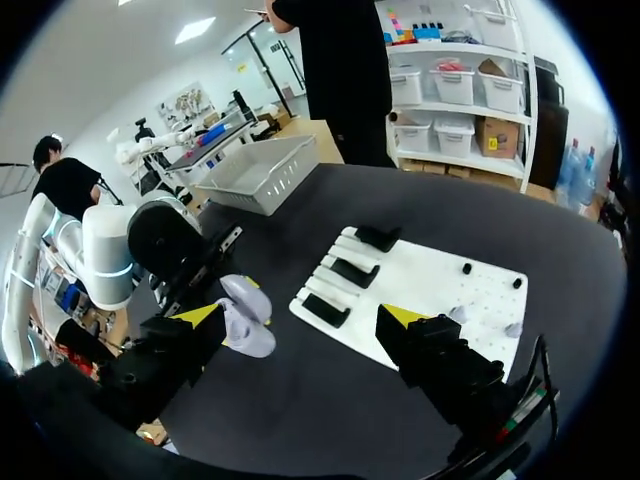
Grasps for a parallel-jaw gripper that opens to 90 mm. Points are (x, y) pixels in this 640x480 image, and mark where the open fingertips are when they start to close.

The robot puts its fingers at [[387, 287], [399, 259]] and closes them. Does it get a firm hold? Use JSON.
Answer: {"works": false, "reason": "slips"}

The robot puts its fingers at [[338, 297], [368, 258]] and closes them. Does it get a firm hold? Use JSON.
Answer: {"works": true}

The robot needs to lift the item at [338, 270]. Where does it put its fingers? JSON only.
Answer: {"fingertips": [[348, 291], [363, 264]]}

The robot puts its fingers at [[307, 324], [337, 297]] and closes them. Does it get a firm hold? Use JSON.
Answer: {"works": true}

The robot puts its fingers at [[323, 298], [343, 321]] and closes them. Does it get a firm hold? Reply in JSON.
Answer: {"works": false, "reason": "too_narrow"}

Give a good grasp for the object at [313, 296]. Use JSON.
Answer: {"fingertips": [[319, 330], [338, 300]]}

